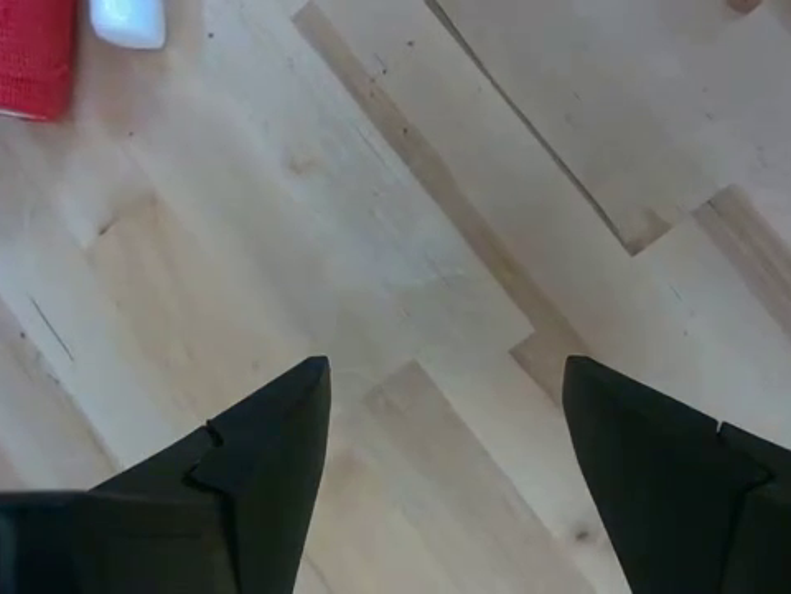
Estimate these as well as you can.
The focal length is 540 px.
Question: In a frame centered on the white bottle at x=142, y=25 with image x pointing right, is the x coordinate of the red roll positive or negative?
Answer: Negative

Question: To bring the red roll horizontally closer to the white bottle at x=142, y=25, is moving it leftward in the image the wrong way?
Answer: Yes

